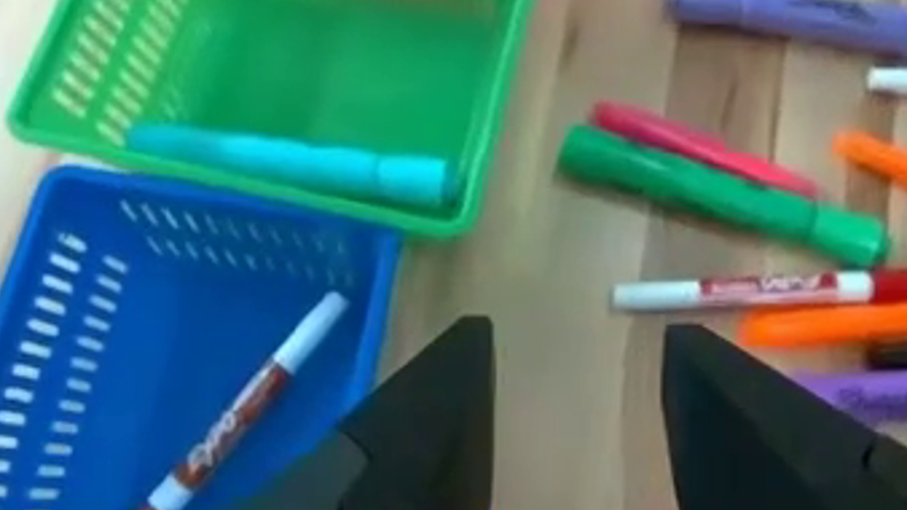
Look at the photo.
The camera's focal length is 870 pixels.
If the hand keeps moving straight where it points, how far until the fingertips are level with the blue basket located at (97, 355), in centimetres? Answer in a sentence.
The approach-axis offset between the TCP and the blue basket located at (97, 355) is 16.5 centimetres.
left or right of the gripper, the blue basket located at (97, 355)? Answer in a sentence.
With the gripper as reference, the blue basket located at (97, 355) sits to the left.
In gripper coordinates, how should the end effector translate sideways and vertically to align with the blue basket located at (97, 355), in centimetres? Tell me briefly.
Move 15.3 centimetres left and 9.0 centimetres down.
